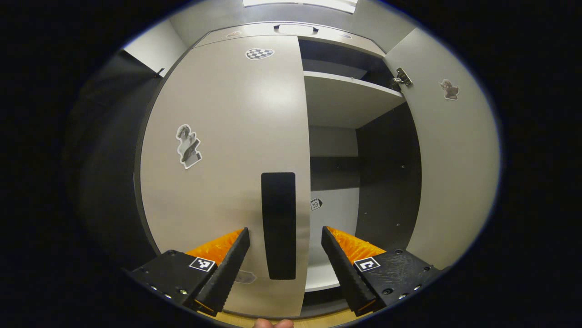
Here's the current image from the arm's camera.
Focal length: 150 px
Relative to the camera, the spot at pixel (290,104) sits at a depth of 15.2cm.
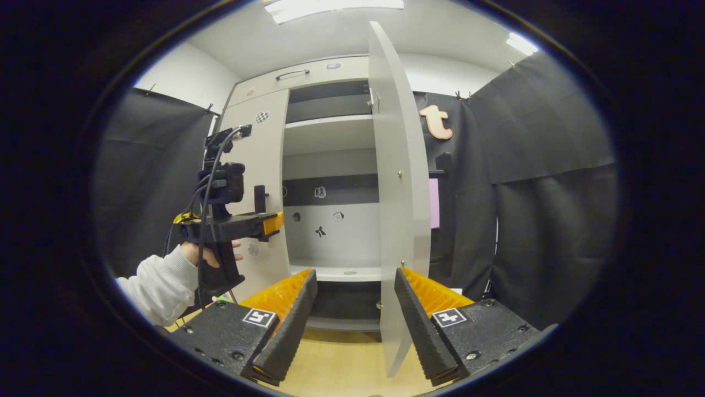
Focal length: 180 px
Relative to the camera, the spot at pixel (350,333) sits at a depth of 50.9cm.
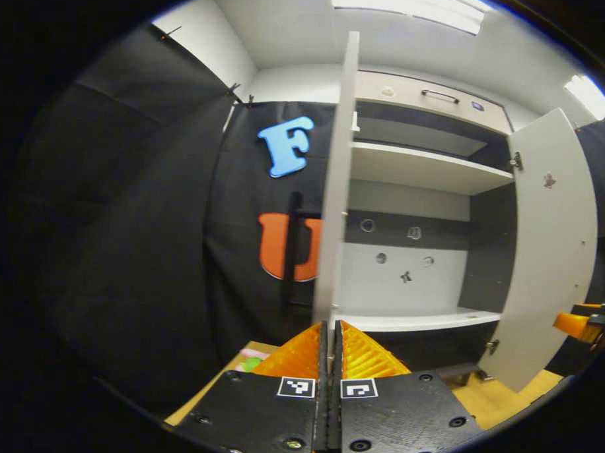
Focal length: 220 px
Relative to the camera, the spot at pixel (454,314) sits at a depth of 43.8cm.
